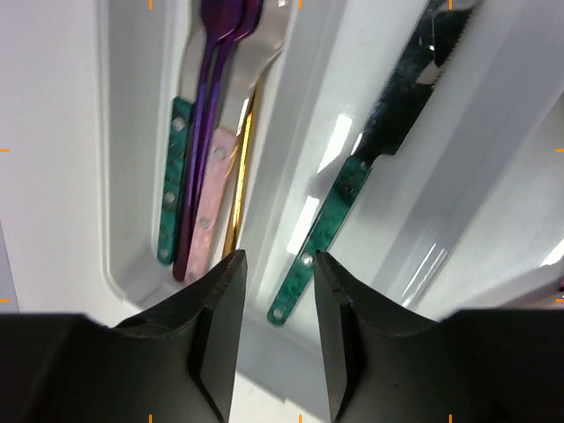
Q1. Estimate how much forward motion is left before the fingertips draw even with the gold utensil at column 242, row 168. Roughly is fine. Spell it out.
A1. Forty-eight millimetres.

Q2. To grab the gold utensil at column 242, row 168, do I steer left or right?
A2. Left.

